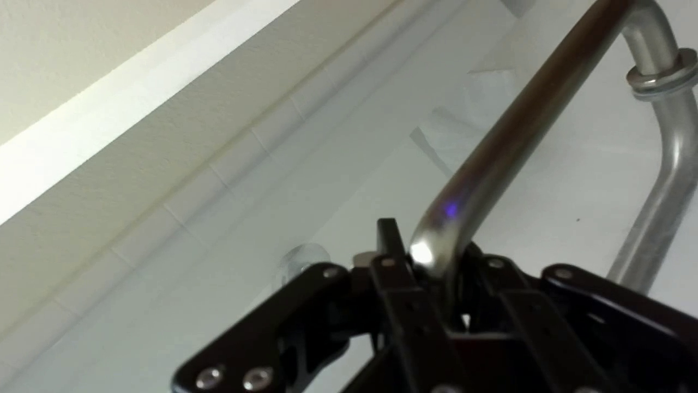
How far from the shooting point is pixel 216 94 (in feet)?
2.500

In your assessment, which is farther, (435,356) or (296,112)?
(296,112)

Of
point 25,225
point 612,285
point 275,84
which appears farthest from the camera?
point 275,84

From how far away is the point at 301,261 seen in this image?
951 mm

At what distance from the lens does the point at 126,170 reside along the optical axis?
686 mm

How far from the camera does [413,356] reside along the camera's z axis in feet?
0.260

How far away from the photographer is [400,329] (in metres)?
0.089

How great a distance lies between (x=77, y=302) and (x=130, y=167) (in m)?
0.239

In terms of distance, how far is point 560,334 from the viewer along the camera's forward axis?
88 millimetres

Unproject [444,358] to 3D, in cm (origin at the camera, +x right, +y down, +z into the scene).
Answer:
(1.9, 3.1, 7.8)

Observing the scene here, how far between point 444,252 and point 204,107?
0.717 m

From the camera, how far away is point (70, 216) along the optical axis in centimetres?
64.1

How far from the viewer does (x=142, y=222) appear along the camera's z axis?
2.348 ft

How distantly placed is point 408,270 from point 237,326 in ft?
0.175

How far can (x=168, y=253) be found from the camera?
75.4cm

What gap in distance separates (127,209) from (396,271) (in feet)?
2.299

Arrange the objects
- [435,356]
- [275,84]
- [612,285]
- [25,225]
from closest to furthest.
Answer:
[435,356]
[612,285]
[25,225]
[275,84]

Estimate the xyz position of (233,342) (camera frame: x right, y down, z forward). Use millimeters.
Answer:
(-26, 33, 91)

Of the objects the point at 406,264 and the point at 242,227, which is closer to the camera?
the point at 406,264

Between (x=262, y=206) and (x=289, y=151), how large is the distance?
5.28 inches

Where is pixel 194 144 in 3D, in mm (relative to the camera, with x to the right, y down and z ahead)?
(-292, -102, 755)

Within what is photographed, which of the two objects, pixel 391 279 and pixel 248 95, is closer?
pixel 391 279

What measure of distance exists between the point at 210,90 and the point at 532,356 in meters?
0.770
